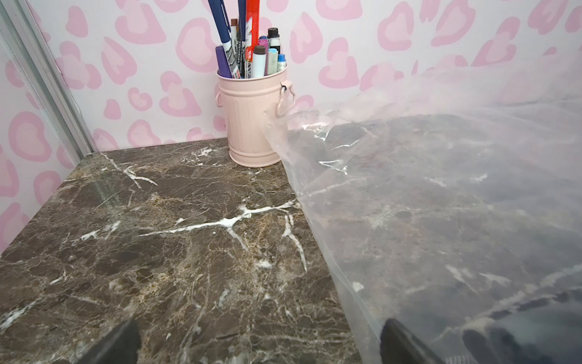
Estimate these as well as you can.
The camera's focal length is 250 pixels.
Calculate the distance from the surface at (267, 63) to the pink pen cup at pixel (253, 120). (in metres)
0.067 metres
How much more remote from the camera is the surface at (468, 1) than the surface at (295, 181)? (in metres)
0.098 metres
How far back from the lens is the pink pen cup at pixel (253, 120)? (in metres)
0.336 metres
What distance separates the surface at (267, 63) from the camera? (in metres)
0.306 metres
The surface at (355, 54) — depth? (in metres)
0.442 metres
what's the real distance the surface at (355, 54) to the surface at (468, 1)
(in metres)
0.173 metres
